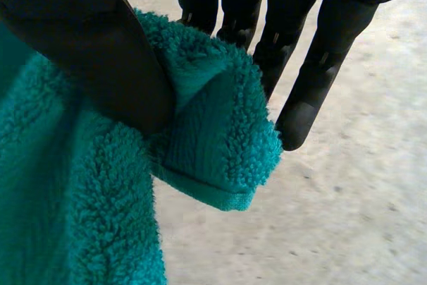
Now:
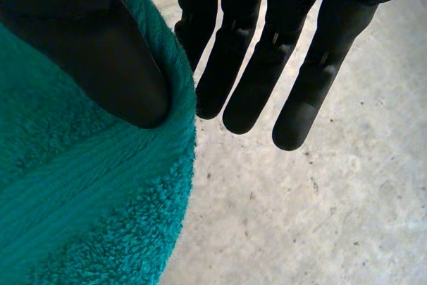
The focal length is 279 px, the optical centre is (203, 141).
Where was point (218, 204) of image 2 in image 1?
[353, 219]
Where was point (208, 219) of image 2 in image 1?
[345, 236]
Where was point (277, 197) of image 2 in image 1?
[425, 207]
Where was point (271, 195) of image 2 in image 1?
[417, 206]
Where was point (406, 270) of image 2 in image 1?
out of view
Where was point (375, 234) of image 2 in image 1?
out of view
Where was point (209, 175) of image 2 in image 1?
[338, 188]
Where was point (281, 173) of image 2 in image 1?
[425, 178]
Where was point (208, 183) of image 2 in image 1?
[338, 197]
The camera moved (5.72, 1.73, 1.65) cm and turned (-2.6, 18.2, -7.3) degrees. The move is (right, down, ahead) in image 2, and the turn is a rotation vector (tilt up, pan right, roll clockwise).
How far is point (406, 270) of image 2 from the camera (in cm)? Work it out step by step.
Match in image 1: out of view, so can't triangulate
Estimated depth ≈ 69.9 cm
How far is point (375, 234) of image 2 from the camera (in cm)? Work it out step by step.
Match in image 1: out of view, so can't triangulate
Estimated depth ≈ 69.5 cm
